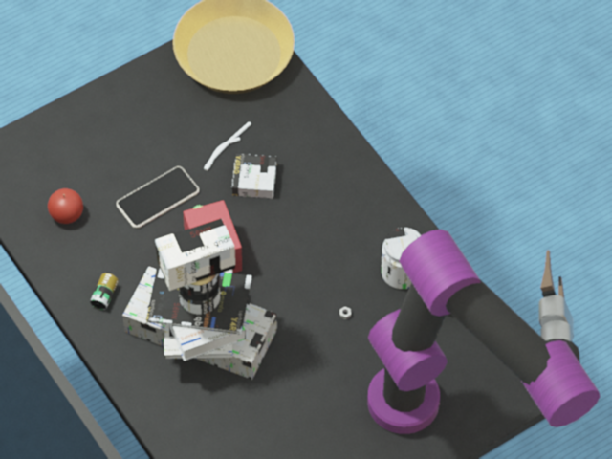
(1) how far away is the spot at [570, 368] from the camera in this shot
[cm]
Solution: Roughly 420 cm
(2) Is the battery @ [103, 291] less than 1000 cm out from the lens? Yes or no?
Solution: Yes
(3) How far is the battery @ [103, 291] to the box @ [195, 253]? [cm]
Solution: Roughly 34 cm
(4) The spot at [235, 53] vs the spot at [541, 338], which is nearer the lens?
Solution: The spot at [541, 338]
